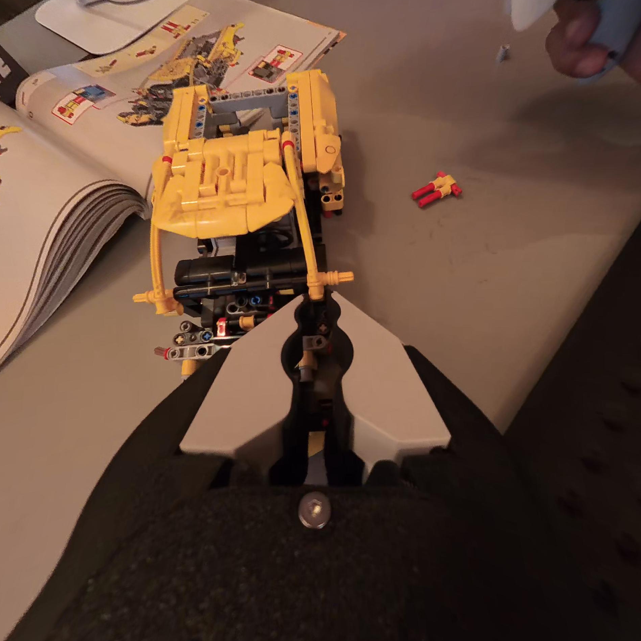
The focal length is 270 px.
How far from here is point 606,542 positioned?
0.366 feet

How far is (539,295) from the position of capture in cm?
16.9

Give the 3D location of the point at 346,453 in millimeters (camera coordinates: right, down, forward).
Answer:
(14, 73, 149)

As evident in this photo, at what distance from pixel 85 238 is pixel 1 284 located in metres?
0.069

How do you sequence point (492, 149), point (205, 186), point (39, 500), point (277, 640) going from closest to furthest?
point (277, 640)
point (205, 186)
point (39, 500)
point (492, 149)

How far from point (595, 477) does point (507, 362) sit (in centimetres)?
6.0

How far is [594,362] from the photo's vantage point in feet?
0.452

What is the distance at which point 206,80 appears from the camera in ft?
0.866

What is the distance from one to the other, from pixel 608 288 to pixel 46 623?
24.6 cm

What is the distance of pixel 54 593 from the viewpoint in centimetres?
4.4

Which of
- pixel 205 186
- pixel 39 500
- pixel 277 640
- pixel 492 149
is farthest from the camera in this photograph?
pixel 492 149

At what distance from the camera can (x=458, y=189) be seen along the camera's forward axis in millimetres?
193

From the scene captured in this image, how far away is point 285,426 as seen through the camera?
6.9 cm

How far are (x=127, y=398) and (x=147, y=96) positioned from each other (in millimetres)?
264

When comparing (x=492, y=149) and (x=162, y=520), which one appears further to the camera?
(x=492, y=149)

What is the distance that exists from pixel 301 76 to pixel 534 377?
0.238 m

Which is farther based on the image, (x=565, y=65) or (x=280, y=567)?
(x=565, y=65)

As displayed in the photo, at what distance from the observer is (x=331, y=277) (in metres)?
0.138

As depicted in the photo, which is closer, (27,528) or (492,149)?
(27,528)

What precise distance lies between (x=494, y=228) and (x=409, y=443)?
0.596 feet

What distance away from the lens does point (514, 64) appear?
0.771ft

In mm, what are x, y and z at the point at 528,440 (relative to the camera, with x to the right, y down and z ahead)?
(101, 58, 132)

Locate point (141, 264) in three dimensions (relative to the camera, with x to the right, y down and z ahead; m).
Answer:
(-0.133, -0.042, 0.204)
